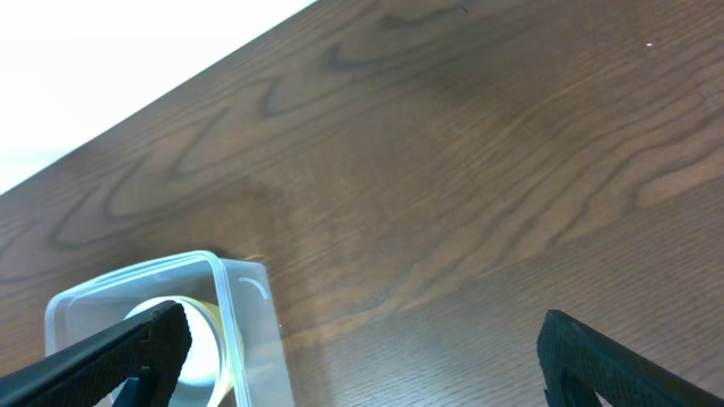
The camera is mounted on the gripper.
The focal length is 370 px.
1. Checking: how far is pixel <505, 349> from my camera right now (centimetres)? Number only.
31.3
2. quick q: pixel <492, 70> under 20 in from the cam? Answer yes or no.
yes
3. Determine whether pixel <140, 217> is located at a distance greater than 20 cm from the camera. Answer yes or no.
yes
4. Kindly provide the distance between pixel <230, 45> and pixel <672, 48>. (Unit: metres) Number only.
0.444
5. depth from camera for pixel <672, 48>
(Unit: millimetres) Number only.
314
